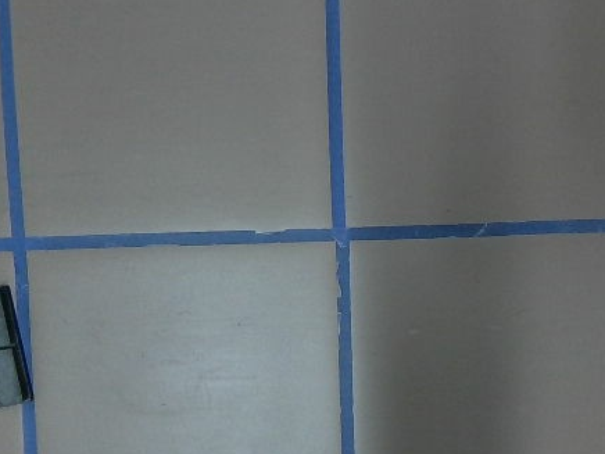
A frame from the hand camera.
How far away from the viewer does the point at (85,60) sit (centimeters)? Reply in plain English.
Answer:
48.9 centimeters.
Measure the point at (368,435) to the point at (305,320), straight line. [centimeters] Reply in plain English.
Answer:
roughly 9.9 centimeters
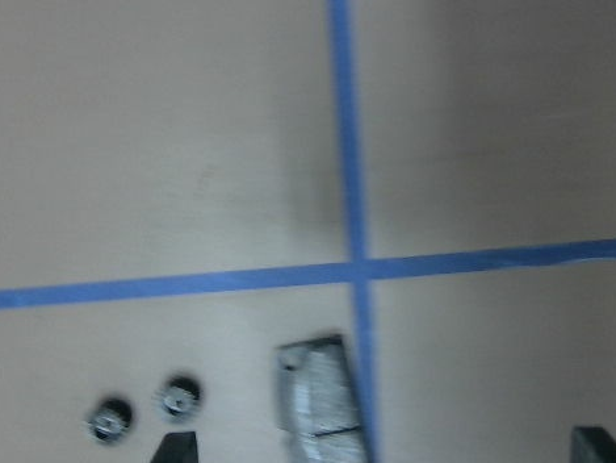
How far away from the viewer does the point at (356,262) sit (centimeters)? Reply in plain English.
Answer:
29.0 centimeters.
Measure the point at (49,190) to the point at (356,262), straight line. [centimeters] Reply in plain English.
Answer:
roughly 15.3 centimeters
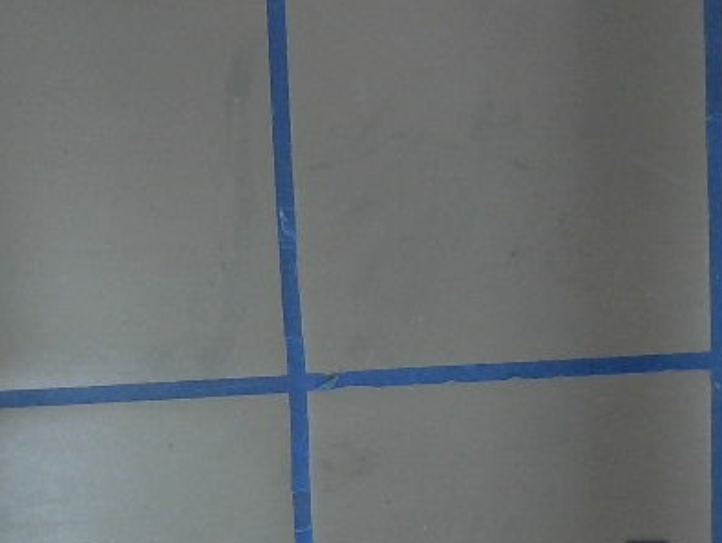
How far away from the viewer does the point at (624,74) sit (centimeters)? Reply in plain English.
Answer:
47.6 centimeters.
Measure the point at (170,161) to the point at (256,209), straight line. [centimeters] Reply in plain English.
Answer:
roughly 5.4 centimeters
